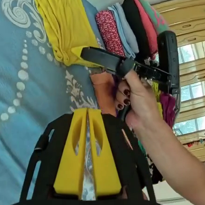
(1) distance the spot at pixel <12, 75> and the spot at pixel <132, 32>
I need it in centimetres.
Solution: Roughly 84.8 centimetres
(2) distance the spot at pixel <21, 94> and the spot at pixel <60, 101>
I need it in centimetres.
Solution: Roughly 11.1 centimetres
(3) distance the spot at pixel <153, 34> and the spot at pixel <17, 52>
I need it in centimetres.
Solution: Roughly 91.6 centimetres
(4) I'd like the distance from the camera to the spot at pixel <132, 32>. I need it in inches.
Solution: Roughly 32.8 inches
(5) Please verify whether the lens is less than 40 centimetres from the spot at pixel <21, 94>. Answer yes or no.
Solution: Yes
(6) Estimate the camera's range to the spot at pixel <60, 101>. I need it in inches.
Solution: Roughly 12.4 inches
